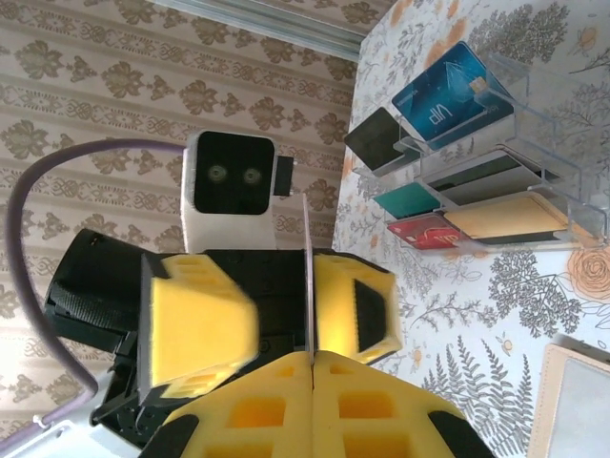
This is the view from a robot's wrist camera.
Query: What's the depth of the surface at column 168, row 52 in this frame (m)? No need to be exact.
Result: 0.70 meters
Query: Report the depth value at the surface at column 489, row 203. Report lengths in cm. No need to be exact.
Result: 26 centimeters
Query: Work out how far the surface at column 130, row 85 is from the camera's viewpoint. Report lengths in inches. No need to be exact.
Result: 27 inches
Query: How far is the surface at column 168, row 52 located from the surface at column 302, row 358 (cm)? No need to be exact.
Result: 76 centimeters
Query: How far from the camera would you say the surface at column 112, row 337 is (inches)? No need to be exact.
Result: 10 inches
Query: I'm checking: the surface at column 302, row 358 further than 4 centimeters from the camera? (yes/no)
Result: Yes
